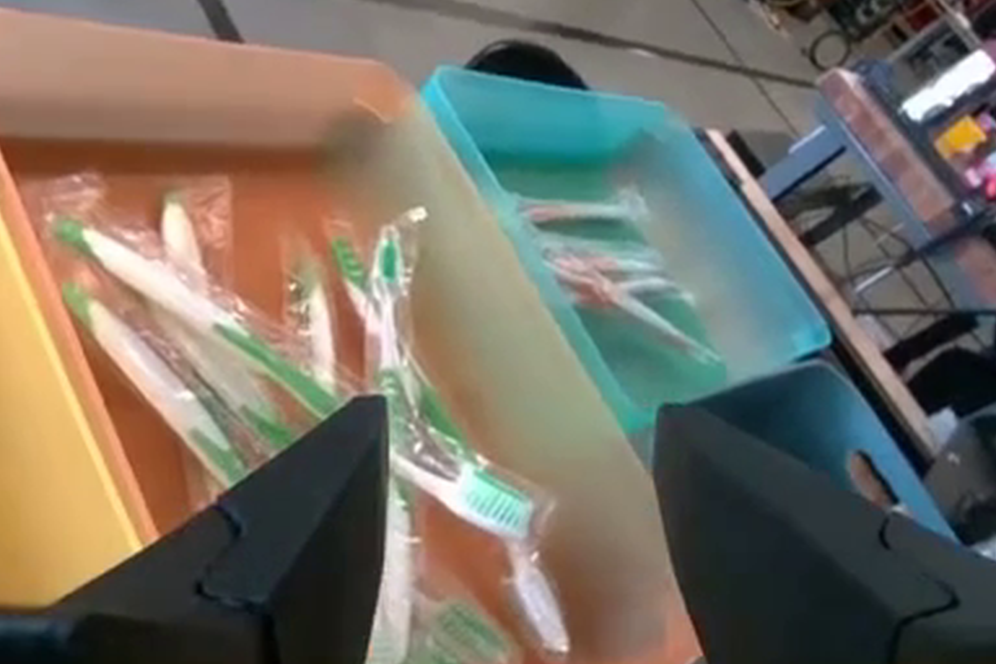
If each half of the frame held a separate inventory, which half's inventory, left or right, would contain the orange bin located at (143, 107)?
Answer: Left
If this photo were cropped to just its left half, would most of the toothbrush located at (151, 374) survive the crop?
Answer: Yes
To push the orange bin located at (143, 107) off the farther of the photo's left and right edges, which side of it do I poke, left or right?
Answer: Left
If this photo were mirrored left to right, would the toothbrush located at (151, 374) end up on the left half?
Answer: No
